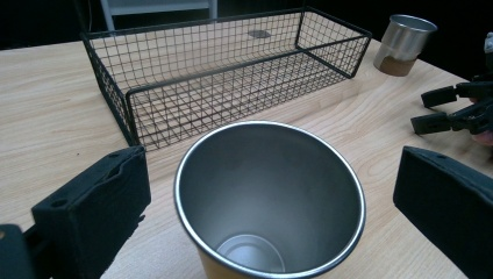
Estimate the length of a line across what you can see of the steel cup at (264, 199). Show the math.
True size ≈ 8.2 cm
Edges: (174, 199), (364, 199)
Size in the image = 364 - 174 = 190 px
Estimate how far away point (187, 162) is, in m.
0.12
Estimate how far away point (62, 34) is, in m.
1.43
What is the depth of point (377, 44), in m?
0.57
